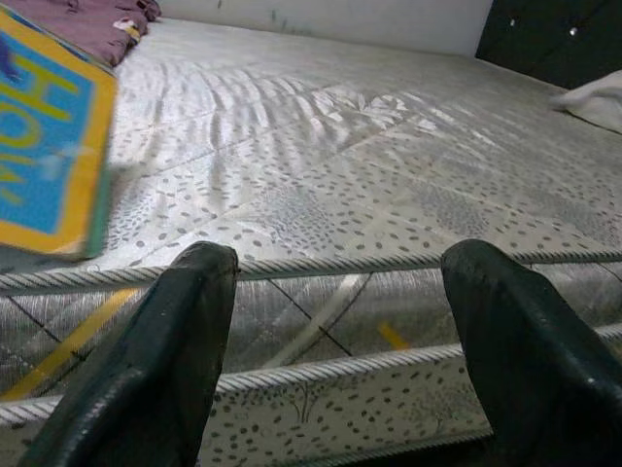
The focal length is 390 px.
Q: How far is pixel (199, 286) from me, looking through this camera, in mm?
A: 73mm
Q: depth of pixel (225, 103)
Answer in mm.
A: 581mm
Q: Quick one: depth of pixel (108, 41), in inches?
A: 29.2in
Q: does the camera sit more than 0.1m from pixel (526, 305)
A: no
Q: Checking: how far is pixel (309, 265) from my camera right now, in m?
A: 0.276m
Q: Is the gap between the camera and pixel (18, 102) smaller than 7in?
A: no
